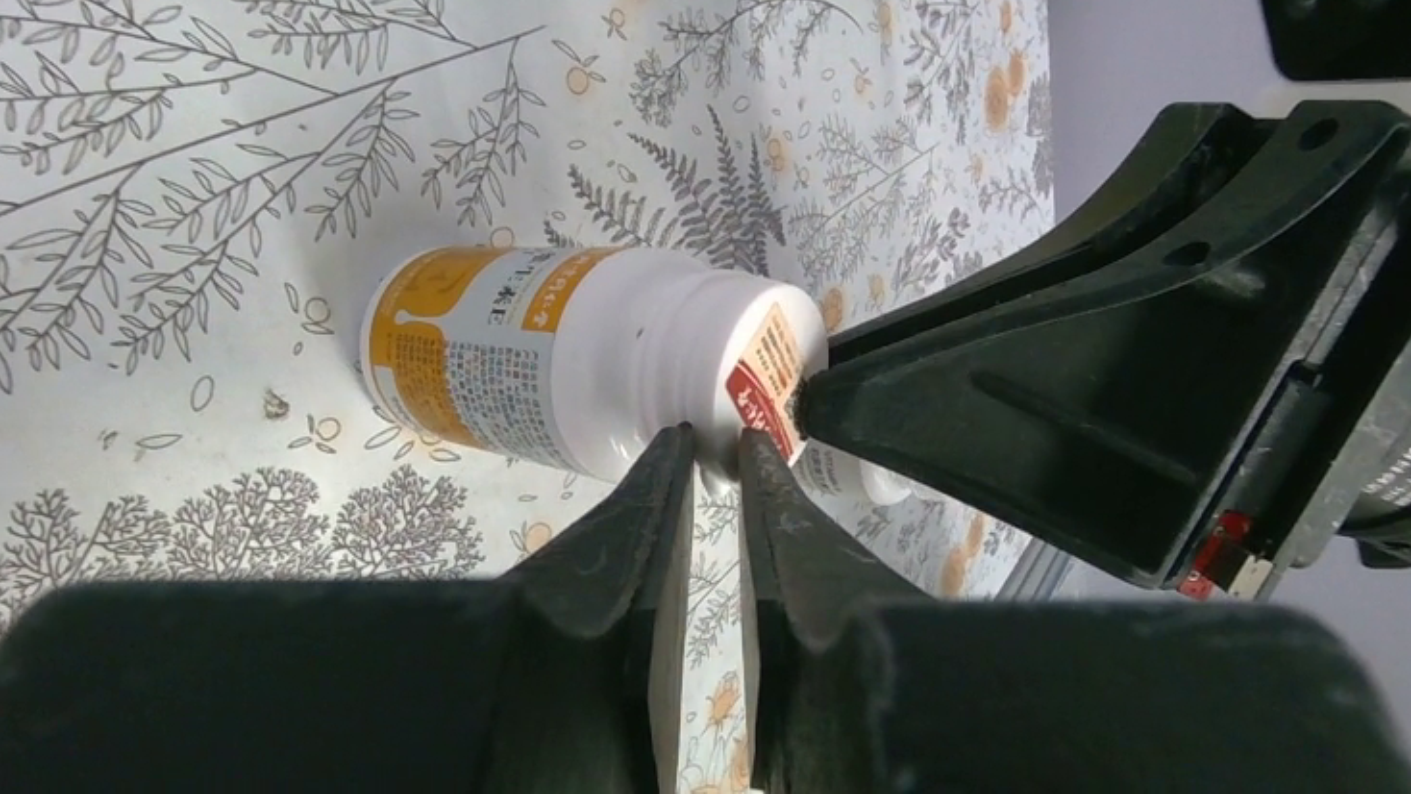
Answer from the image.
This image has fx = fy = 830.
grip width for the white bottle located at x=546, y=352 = 4.5 centimetres.
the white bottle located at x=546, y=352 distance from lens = 16.0 centimetres.
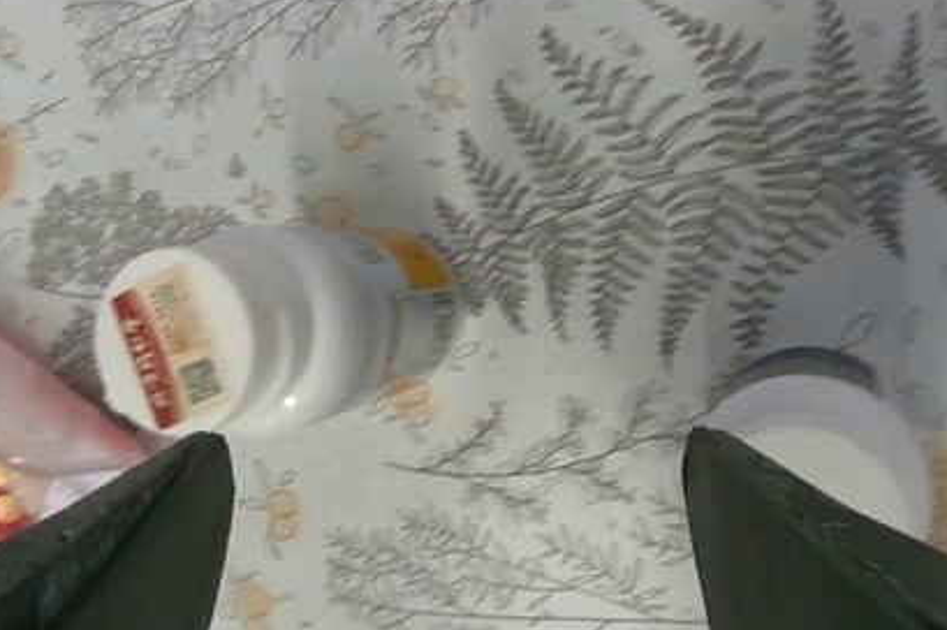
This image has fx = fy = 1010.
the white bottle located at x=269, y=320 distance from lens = 20.5 centimetres.
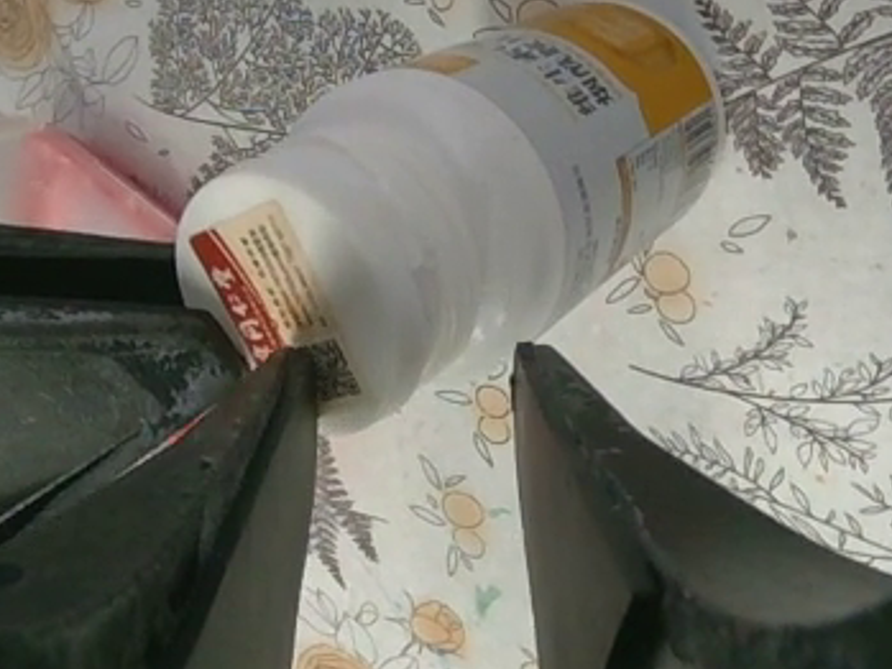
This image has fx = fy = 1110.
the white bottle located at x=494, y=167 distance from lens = 15.4 centimetres.
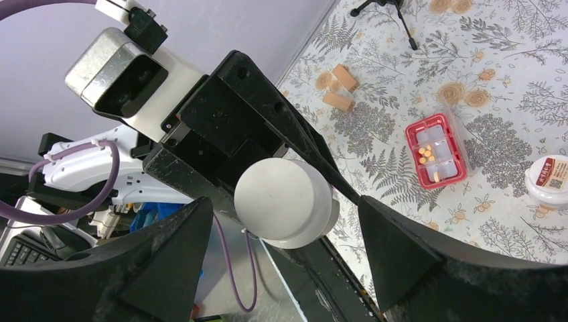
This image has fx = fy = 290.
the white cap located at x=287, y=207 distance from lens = 13.6 centimetres.
